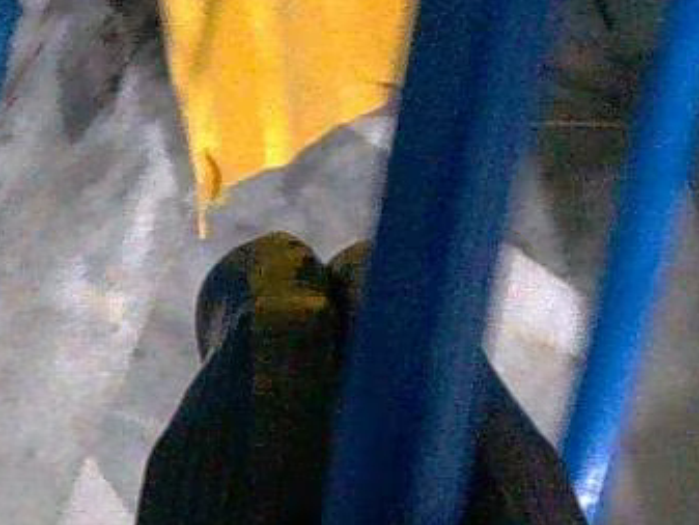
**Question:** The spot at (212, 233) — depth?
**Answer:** 33.6 inches

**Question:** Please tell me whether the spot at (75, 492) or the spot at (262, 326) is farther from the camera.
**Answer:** the spot at (75, 492)

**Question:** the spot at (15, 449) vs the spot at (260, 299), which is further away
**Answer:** the spot at (15, 449)

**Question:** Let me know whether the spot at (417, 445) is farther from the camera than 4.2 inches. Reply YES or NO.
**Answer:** NO

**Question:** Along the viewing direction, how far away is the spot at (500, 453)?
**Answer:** 2.7 inches

